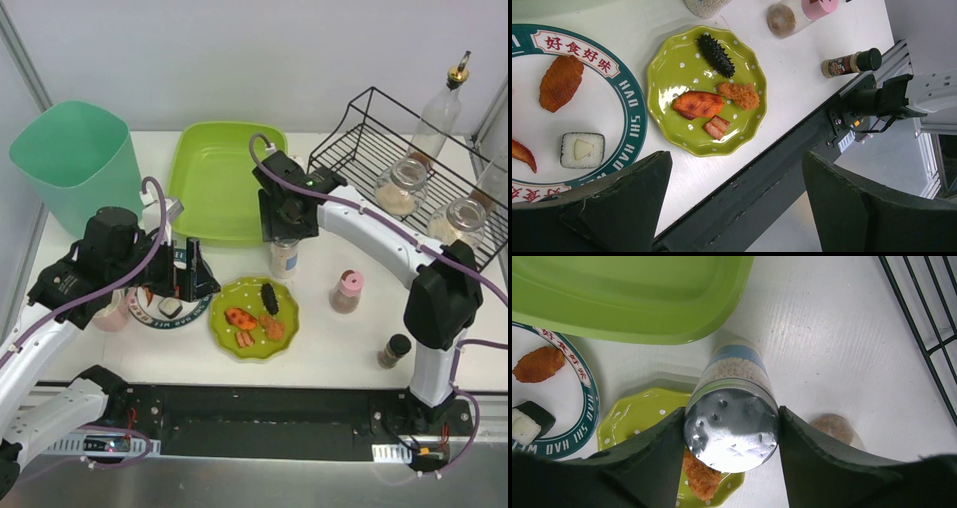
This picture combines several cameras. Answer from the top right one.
remaining stroke from the fingertips to the white plate seen at x=591, y=120: 10.5 centimetres
the white plate seen at x=591, y=120 lateral side vs the fingertips: left
